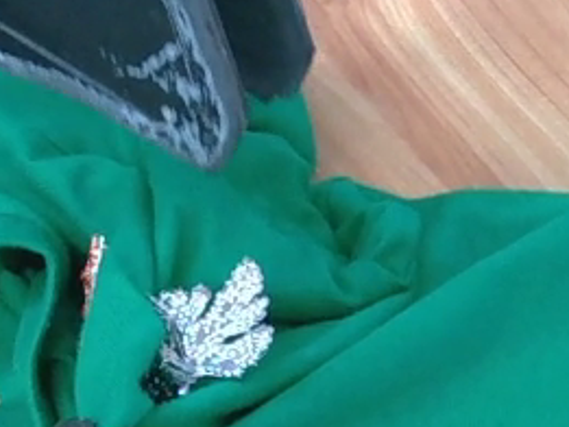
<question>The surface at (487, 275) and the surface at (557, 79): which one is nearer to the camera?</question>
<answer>Should be the surface at (487, 275).</answer>
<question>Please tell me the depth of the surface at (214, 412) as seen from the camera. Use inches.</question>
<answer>Around 9.0 inches.</answer>
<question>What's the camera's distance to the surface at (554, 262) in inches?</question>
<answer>Close to 9.8 inches.</answer>
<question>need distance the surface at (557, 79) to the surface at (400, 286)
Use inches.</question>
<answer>I'd say 3.6 inches.</answer>
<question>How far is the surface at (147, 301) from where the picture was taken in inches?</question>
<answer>About 8.8 inches.</answer>
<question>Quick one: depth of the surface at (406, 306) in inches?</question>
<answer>Somewhere near 10.0 inches.</answer>
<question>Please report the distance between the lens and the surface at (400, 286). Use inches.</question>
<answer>Maybe 10.1 inches.</answer>
